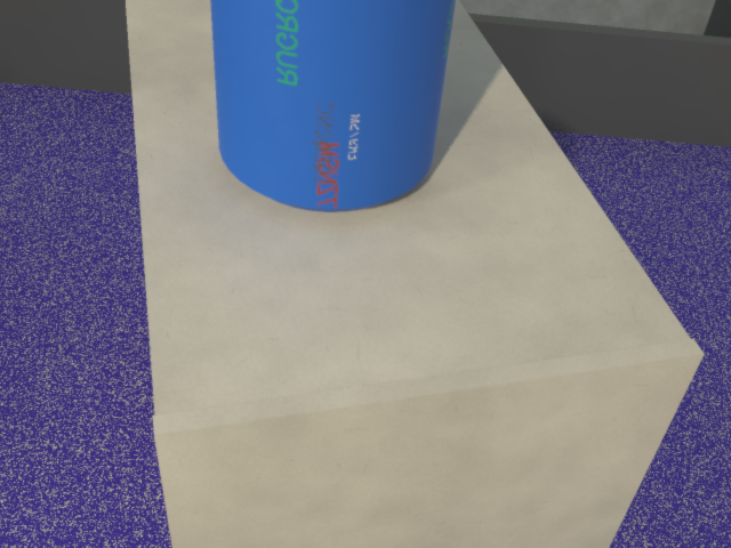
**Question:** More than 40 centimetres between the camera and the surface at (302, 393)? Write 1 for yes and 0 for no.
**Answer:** 0

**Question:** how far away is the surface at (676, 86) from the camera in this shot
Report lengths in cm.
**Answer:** The camera is 104.3 centimetres from the surface at (676, 86).

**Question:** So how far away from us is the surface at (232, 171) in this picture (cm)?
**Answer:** The depth is 29.0 centimetres.

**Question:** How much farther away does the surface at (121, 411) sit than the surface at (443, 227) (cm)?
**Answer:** by 43.8 centimetres

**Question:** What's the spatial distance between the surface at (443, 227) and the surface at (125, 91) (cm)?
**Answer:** Estimated: 89.2 centimetres.

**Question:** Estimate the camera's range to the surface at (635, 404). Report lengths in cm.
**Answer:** 26.0 centimetres from the camera.

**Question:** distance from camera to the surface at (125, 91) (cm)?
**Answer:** The surface at (125, 91) sits about 108.8 centimetres away.

